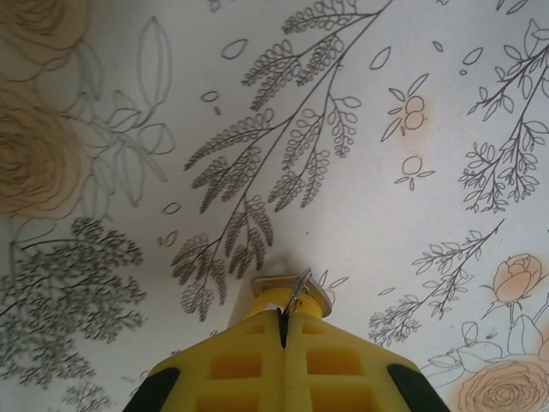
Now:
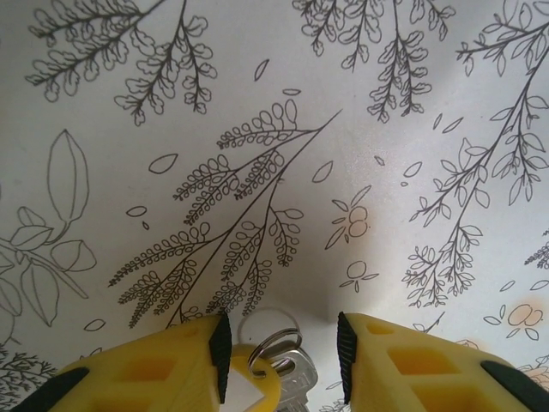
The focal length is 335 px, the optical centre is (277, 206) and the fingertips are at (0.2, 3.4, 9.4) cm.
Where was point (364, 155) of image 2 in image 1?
[422, 40]
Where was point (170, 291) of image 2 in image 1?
[236, 178]
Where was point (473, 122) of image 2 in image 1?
[542, 2]
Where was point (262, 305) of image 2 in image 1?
[319, 197]
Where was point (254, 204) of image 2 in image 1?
[314, 91]
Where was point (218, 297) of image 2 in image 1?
[279, 186]
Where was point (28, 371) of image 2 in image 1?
[118, 248]
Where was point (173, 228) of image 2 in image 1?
[241, 114]
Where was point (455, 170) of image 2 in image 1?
[519, 57]
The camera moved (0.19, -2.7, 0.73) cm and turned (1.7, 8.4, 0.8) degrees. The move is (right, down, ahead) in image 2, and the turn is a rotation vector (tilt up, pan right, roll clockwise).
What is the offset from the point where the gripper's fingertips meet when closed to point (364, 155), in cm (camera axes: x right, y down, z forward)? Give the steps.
In image 1: (422, 40)
Lens distortion: small
With the camera's turn undone = (422, 40) rotated by (-1.7, -8.4, -0.8) degrees = (363, 58)
Disparity in y = 58 − 155 = -97 px
Pixels from centre = 58 − 206 = -148 px
Depth = (focal length × move down − pixels from centre × move ahead) ÷ disparity = (335 × (-2.7) − (-148) × 0.73) ÷ (-97) = (-904.5 − (-108.04)) ÷ (-97) = -796.46 ÷ (-97) = 8.2 cm
Right of the camera = (x − centre x) × depth ÷ focal length = (364 − 277) × 8.2 ÷ 335 = 2.1 cm
Down from the camera = (y − centre y) × depth ÷ focal length = (155 − 206) × 8.2 ÷ 335 = -1.2 cm
Offset = (right, down, depth) − fingertips = (2.1, -1.2, 8.2) − (0.2, 3.4, 9.4) = (1.9, -4.6, -1.2) cm
Would the fingertips close on that exact spot? no
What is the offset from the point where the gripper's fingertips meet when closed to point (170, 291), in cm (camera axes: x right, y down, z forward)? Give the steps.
In image 1: (236, 178)
Lens distortion: small
With the camera's turn undone = (236, 178) rotated by (-1.7, -8.4, -0.8) degrees = (185, 188)
Disparity in y = 188 − 291 = -103 px
Pixels from centre = 188 − 206 = -18 px
Depth = (focal length × move down − pixels from centre × move ahead) ÷ disparity = (335 × (-2.7) − (-18) × 0.73) ÷ (-103) = (-904.5 − (-13.14)) ÷ (-103) = -891.36 ÷ (-103) = 8.7 cm
Right of the camera = (x − centre x) × depth ÷ focal length = (170 − 277) × 8.7 ÷ 335 = -2.8 cm
Down from the camera = (y − centre y) × depth ÷ focal length = (291 − 206) × 8.7 ÷ 335 = 2.2 cm
Offset = (right, down, depth) − fingertips = (-2.8, 2.2, 8.7) − (0.2, 3.4, 9.4) = (-3.0, -1.2, -0.7) cm
Would the fingertips close on that exact spot? maybe
